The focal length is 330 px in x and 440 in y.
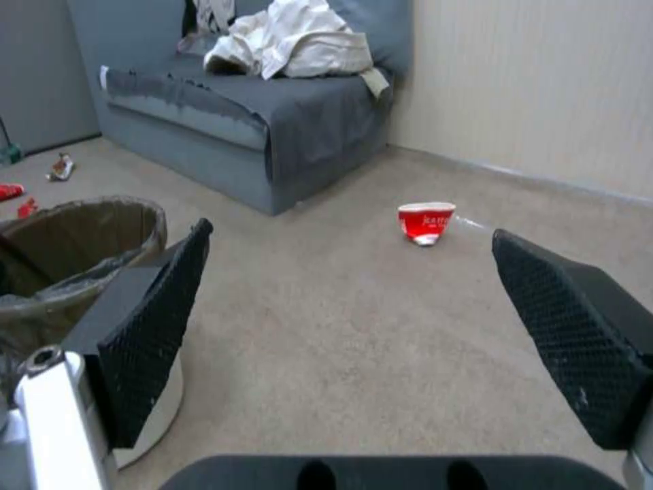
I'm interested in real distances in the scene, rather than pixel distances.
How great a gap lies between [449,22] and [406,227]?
0.74 metres

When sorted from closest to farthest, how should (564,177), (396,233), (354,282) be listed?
(354,282)
(396,233)
(564,177)

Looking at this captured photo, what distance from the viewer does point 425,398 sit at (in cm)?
56.6

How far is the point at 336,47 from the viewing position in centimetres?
115.9

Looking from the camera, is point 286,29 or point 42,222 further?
point 286,29

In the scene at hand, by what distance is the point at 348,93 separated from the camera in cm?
116.6

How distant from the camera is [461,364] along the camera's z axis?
2.023ft

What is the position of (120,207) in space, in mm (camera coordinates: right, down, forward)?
(-345, -52, 550)

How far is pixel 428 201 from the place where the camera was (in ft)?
3.74

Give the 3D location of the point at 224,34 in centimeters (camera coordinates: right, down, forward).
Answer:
(-54.1, -83.7, 172.3)

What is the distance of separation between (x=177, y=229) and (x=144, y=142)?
2.220 ft

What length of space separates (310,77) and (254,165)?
341 millimetres

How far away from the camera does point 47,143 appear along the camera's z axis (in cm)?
169.8

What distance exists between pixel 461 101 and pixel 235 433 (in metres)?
1.24

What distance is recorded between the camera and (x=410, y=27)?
1330mm

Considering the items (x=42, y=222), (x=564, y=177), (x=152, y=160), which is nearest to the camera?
(x=42, y=222)

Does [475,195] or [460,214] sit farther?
[475,195]

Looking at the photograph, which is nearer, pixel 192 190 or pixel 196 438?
pixel 196 438

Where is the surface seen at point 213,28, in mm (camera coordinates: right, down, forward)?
(-615, -879, 1764)

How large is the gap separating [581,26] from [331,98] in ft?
2.66

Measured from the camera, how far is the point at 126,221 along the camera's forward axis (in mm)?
556

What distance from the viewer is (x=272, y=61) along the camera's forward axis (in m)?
1.19

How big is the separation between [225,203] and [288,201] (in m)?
0.24
